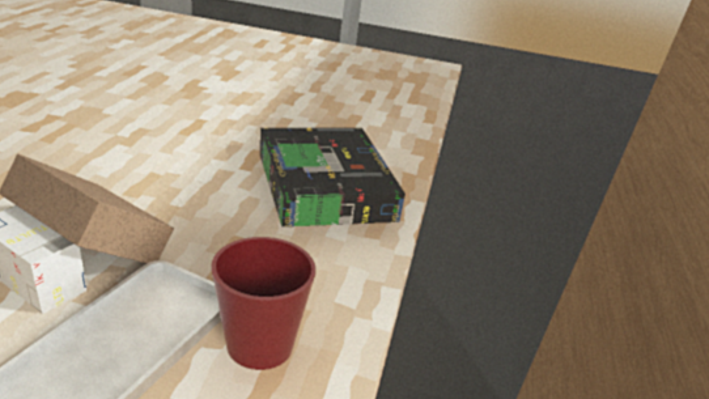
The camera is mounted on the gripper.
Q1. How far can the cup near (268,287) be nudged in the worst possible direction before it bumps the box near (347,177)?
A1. 133 mm

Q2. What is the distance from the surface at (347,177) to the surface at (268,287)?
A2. 198 mm

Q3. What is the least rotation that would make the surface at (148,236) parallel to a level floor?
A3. 90 degrees

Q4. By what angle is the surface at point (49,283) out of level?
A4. 90 degrees

